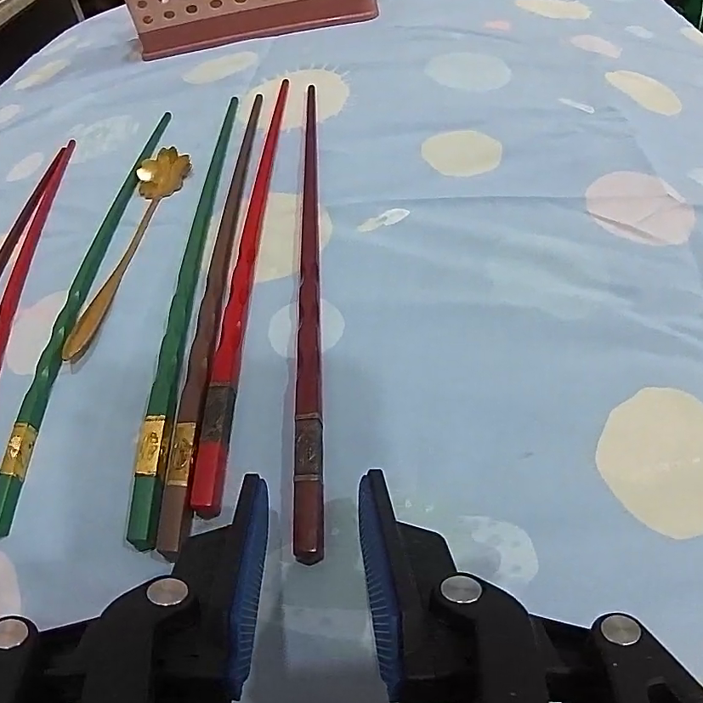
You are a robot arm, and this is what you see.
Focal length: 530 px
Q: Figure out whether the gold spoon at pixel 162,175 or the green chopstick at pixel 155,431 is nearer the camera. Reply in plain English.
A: Of the two, the green chopstick at pixel 155,431 and the gold spoon at pixel 162,175, the one nearest the camera is the green chopstick.
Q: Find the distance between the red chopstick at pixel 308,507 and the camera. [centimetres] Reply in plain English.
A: The estimated depth of the red chopstick at pixel 308,507 from the camera is 13.4 centimeters.
